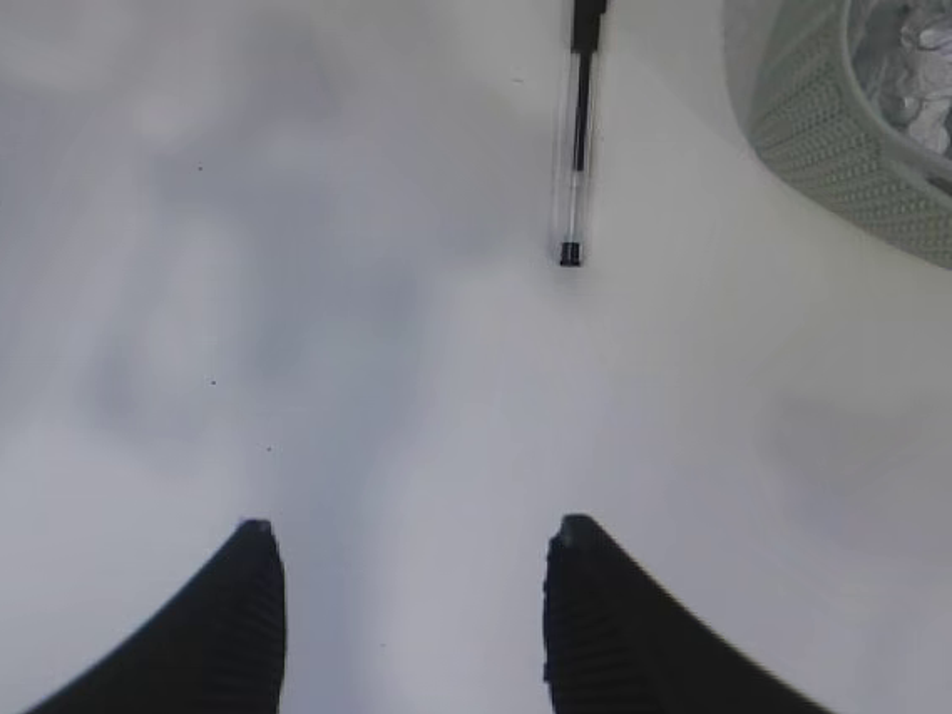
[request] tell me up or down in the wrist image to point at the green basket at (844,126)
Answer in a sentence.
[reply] In the gripper's camera frame, the direction toward the green basket at (844,126) is up.
